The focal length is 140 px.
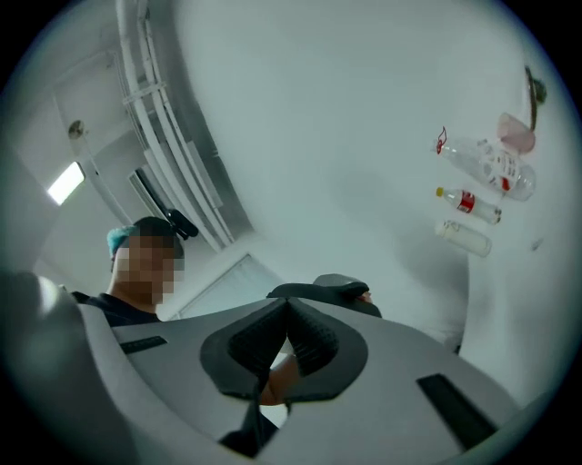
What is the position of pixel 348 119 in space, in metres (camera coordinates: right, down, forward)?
(0.211, -0.402, 0.390)

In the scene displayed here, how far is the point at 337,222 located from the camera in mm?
745

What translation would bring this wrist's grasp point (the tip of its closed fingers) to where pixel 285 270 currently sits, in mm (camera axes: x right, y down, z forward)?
(-47, 382, 1369)

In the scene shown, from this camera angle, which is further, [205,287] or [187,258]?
[187,258]

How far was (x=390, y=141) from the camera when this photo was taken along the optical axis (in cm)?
34.5

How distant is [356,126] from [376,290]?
0.958 meters

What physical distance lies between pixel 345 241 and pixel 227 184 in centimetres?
177.8

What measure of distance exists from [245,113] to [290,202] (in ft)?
2.167

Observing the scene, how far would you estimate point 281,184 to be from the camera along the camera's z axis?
2.993 feet

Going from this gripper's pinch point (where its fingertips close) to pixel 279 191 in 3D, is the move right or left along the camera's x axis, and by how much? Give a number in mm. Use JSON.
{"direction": "left", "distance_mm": 68}

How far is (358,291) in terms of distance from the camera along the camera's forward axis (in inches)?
5.24

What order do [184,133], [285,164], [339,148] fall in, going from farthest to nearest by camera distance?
[184,133], [285,164], [339,148]

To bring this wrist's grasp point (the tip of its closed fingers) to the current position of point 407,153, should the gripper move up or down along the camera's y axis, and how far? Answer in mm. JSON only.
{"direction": "up", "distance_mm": 304}

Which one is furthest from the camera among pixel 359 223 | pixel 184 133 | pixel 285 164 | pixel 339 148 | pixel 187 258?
pixel 187 258

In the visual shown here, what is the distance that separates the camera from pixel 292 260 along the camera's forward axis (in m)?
1.544

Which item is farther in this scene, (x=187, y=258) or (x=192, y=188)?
(x=187, y=258)

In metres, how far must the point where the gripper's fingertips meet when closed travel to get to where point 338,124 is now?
0.590

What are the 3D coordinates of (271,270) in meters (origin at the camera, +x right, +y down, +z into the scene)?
(-0.210, 0.447, 1.509)

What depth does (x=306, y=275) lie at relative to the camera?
4.522 feet

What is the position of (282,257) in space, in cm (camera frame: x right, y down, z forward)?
(-9.1, 31.8, 160.9)

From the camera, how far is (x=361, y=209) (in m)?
0.589

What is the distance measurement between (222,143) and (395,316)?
208.7cm

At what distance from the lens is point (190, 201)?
140.1 centimetres

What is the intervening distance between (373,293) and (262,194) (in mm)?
1200

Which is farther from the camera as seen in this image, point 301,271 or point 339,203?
point 301,271

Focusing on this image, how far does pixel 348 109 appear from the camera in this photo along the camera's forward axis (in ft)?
1.198

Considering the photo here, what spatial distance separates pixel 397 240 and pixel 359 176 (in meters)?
0.336
